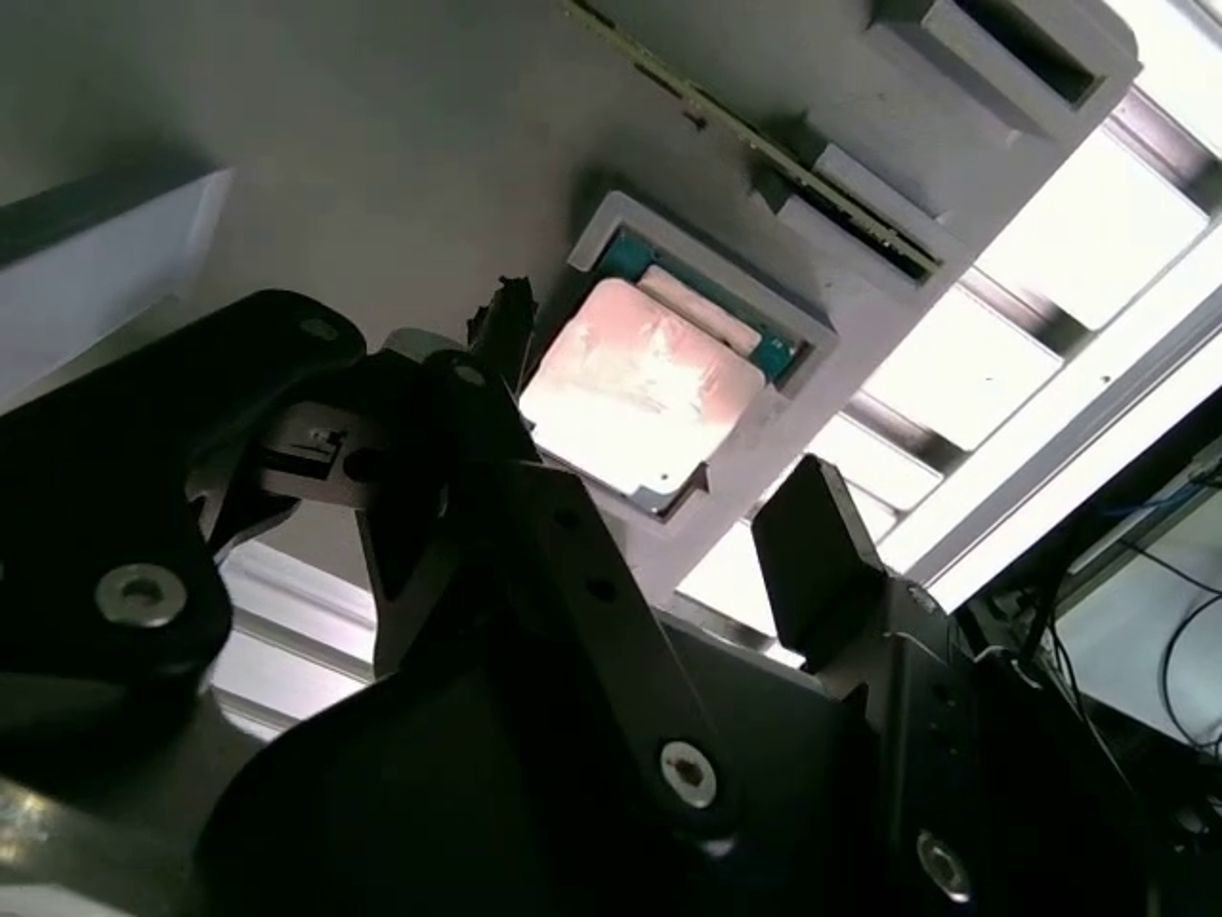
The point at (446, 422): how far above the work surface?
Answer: Approximately 7.1 cm
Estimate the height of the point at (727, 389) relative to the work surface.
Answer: Approximately 1.5 cm
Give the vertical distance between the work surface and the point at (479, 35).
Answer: Approximately 0.0 cm
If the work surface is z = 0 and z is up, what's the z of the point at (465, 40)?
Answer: Approximately 0.0 cm
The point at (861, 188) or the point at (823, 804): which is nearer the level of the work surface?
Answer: The point at (861, 188)
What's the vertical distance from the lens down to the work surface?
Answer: Approximately 15.9 cm
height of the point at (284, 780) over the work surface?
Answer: Approximately 12.5 cm
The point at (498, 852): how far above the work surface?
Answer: Approximately 12.7 cm
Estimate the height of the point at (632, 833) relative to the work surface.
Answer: Approximately 12.5 cm
